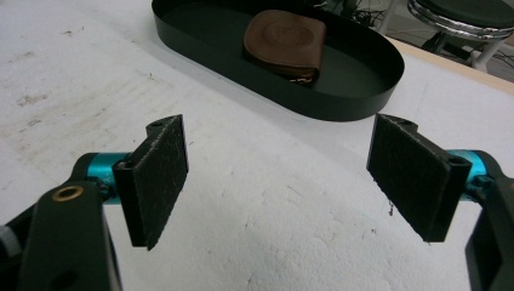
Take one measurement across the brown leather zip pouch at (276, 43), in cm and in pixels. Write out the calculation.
Physical size ≈ 8.0 cm
Edges: (246, 35), (322, 55)
Size in pixels = √((322 − 246)² + (55 − 35)²) = 79 px
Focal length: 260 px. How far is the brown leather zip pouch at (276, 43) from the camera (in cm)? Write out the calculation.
Depth = focal length × physical size ÷ size in pixels = 260 × 8.0 ÷ 79 = 26.3 cm
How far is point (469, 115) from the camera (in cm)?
26.7
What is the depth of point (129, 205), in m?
0.072
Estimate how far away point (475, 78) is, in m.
0.328
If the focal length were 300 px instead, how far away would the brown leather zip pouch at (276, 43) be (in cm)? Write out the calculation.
Depth = focal length × physical size ÷ size in pixels = 300 × 8.0 ÷ 79 = 30.4 cm
